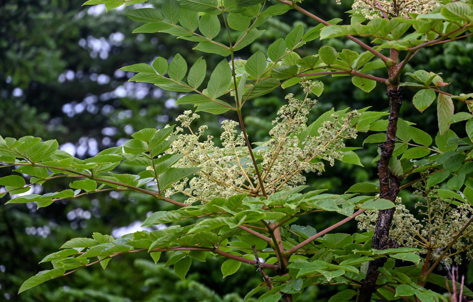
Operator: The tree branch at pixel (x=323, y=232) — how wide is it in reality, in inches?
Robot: about 0.3 inches
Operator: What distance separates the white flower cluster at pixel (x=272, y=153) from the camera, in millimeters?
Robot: about 1119 millimeters
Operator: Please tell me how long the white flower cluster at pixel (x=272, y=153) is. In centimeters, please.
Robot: about 36.6 centimeters
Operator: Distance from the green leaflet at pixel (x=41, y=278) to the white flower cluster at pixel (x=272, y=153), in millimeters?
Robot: about 466 millimeters
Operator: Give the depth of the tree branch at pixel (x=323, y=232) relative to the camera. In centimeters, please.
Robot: about 108.7 centimeters
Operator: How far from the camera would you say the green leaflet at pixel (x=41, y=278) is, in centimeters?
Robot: about 108.0 centimeters
